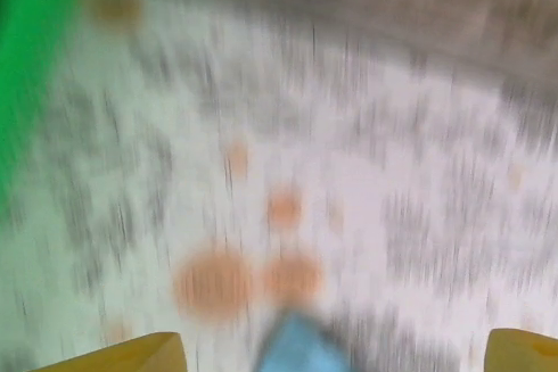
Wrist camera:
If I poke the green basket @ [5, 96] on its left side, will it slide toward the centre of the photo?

Yes.

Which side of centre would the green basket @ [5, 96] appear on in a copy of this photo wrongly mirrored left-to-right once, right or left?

Right.

